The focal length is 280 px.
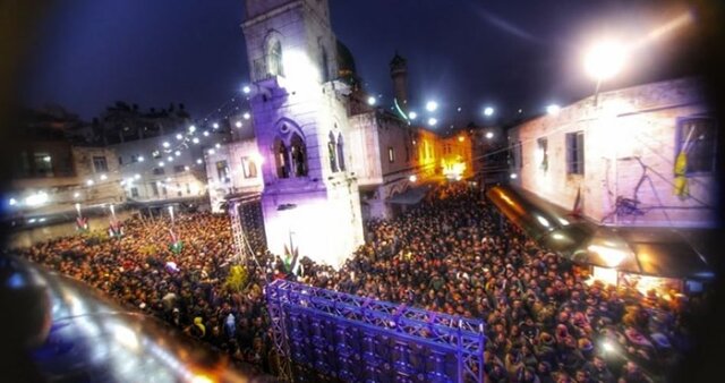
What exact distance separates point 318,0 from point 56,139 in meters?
23.2

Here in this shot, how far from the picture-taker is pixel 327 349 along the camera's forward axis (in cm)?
737

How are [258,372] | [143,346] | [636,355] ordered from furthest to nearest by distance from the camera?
[636,355]
[258,372]
[143,346]

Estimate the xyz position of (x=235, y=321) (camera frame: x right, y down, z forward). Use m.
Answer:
(-4.05, 4.13, 8.87)

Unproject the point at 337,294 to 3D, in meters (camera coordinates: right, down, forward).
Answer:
(-0.64, 2.59, 7.05)

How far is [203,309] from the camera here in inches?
368

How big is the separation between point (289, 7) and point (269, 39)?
173 centimetres

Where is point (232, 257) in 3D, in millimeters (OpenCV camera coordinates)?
(-6502, 3322, 13977)

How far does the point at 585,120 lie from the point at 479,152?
3907cm

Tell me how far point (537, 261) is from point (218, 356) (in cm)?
962

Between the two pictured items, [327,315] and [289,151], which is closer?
[327,315]

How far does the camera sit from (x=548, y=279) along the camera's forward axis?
340 inches

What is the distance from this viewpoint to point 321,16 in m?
14.4

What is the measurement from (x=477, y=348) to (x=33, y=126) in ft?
24.5

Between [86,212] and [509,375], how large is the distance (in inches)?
1222

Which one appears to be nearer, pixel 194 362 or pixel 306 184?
pixel 194 362

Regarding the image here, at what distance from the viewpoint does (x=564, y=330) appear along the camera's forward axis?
651 cm

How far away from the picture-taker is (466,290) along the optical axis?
345 inches

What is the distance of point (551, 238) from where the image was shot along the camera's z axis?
8.96 metres

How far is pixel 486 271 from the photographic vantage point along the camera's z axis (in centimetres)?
926

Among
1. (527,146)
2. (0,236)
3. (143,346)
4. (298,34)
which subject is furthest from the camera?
(527,146)

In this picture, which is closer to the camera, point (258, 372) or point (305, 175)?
point (258, 372)

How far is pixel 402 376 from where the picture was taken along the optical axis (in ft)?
21.0
